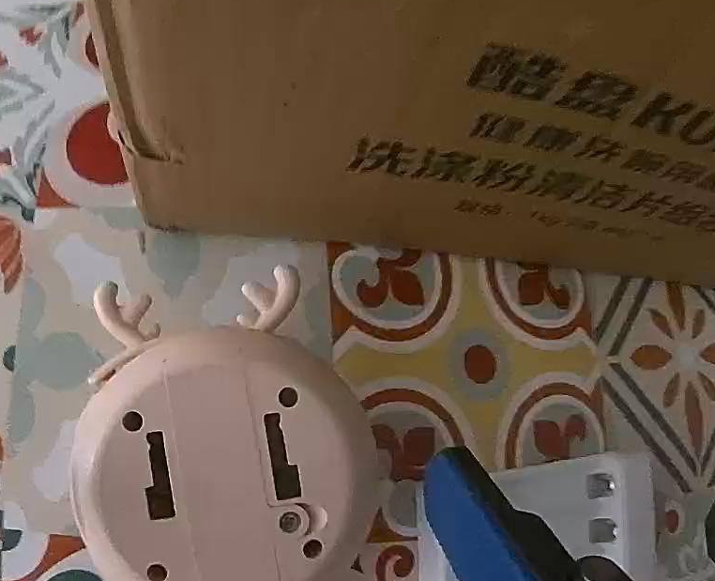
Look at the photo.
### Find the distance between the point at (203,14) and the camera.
3.2 inches.

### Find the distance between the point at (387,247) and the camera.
6.9 inches.

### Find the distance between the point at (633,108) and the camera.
4.1 inches.

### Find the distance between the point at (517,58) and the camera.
3.6 inches.

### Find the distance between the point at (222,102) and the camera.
4.1 inches.

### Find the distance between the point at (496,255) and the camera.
7.1 inches.

